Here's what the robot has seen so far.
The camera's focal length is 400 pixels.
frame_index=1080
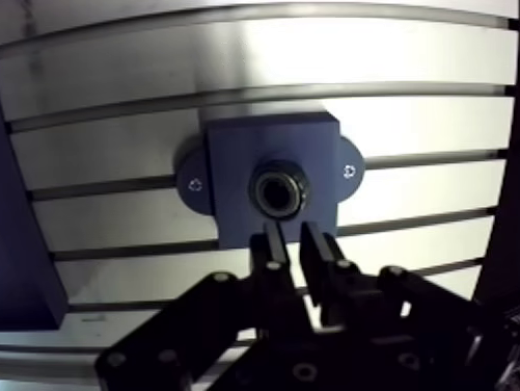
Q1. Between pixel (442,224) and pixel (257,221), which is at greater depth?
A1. Pixel (442,224) is further.

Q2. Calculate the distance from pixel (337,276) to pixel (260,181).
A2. They're about 9.9 cm apart.

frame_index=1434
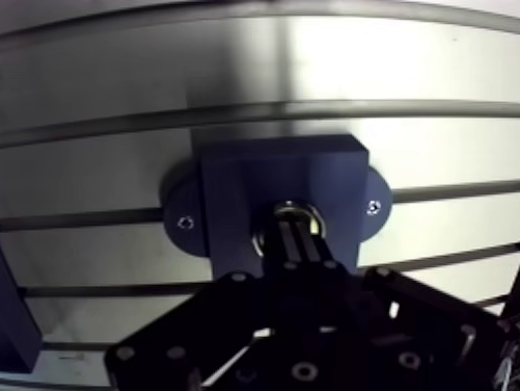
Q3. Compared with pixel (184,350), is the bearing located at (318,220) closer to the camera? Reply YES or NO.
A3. NO.

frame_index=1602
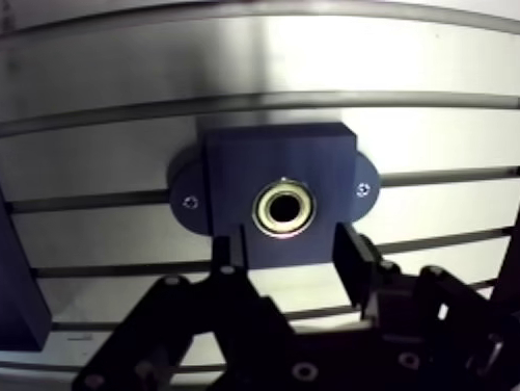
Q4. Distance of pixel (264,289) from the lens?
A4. Pixel (264,289) sits about 25.7 cm away.

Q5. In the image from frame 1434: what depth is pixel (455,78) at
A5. Close to 18.7 cm.

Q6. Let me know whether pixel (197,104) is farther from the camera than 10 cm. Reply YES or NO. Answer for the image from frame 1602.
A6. YES.

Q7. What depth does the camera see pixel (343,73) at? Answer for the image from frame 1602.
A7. The camera is 20.1 cm from pixel (343,73).

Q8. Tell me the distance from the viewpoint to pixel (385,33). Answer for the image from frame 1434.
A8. 17.3 cm or so.

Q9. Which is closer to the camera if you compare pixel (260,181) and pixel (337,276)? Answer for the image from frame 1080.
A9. Pixel (337,276).

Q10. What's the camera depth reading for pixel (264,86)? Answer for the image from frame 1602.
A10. 19.9 cm from the camera.

